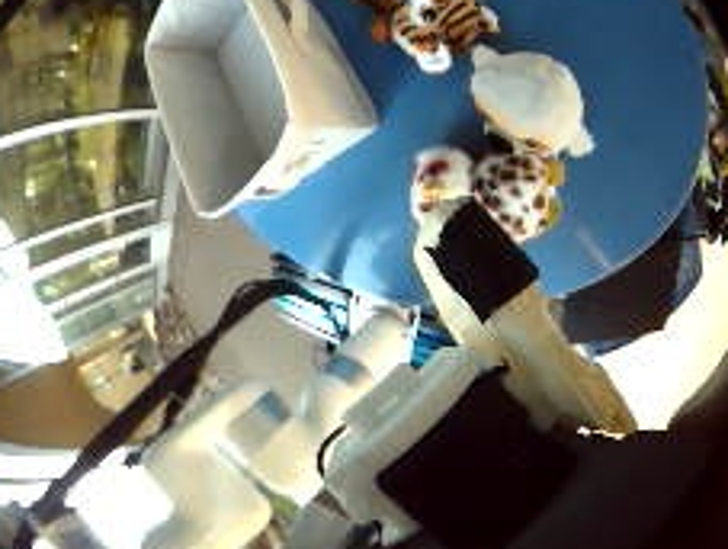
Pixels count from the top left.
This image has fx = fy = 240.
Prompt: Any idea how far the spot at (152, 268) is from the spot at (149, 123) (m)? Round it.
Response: 2.35 m

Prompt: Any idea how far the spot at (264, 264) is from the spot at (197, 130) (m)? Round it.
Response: 1.58 m

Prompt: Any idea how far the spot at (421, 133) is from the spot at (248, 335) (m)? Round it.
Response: 2.69 m

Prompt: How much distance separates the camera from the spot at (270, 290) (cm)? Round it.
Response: 41 cm

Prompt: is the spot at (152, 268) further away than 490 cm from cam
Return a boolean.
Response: False

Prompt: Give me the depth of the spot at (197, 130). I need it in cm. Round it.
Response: 27 cm

